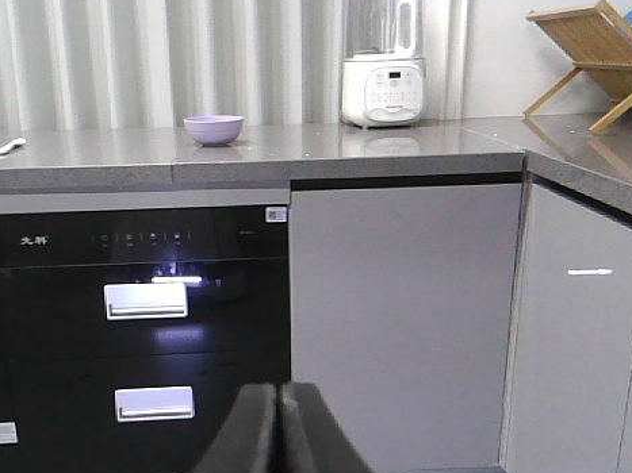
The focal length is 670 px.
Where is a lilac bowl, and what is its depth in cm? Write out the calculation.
Position in the image: (214, 127)
Edge pixels: (186, 131), (241, 131)
Apparent size = 241 - 186 = 55 px
Real size ≈ 12.3 cm
Distance = focal length × real size / apparent size = 670 × 12.3 / 55 = 149.8 cm
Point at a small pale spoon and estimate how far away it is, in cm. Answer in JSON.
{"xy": [11, 146], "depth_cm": 150.8}
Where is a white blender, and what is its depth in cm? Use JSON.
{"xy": [385, 54], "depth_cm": 169.4}
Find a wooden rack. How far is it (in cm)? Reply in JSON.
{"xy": [592, 37], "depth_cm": 156.9}
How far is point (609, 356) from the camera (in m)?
1.059
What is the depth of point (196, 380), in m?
1.392
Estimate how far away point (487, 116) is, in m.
1.929
